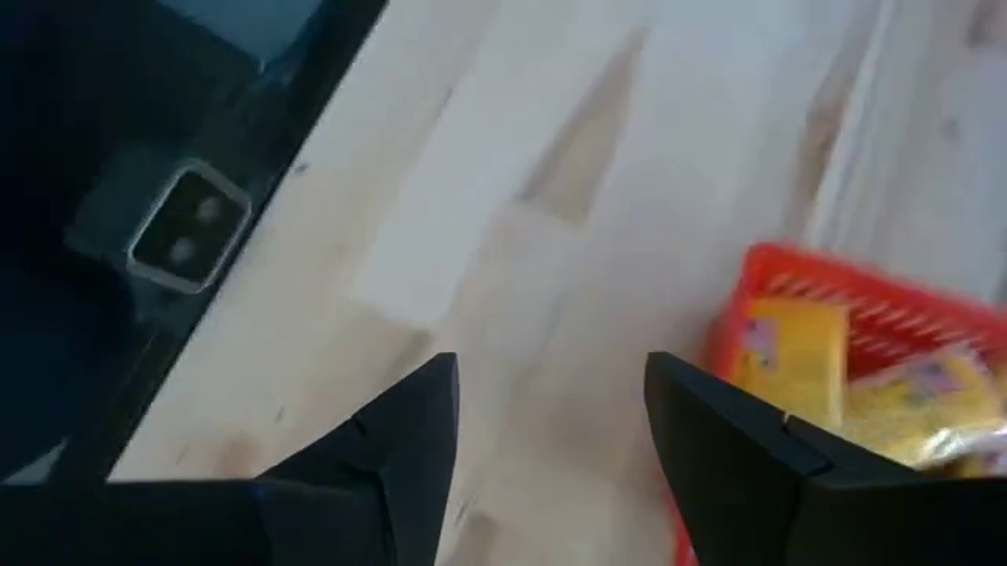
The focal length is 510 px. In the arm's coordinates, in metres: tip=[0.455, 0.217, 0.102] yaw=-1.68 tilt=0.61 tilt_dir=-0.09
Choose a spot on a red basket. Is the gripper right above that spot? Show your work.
Red basket: pixel (910, 319)
Where the gripper would land: (541, 390)
Gap right in the image: about 0.125 m
Gap up in the image: about 0.022 m
Image right, in the arm's axes = (cos(yaw), sin(yaw)) = (cos(-1.68), sin(-1.68)) = (-0.109, -0.994)
Image up, in the arm's axes = (-sin(yaw), cos(yaw)) = (0.994, -0.109)
Move = gap right * image right + gap up * image up = 0.125 * (-0.109, -0.994) + 0.022 * (0.994, -0.109) = (0.008, -0.127) m
New position = tip + move = (0.455, 0.217) + (0.008, -0.127) = (0.463, 0.090) m
Length of the move = sqrt(0.008^2 + (-0.127)^2) = 0.127 m
Lined up (within 0.02 m)? 0.127 >= 0.02, so no
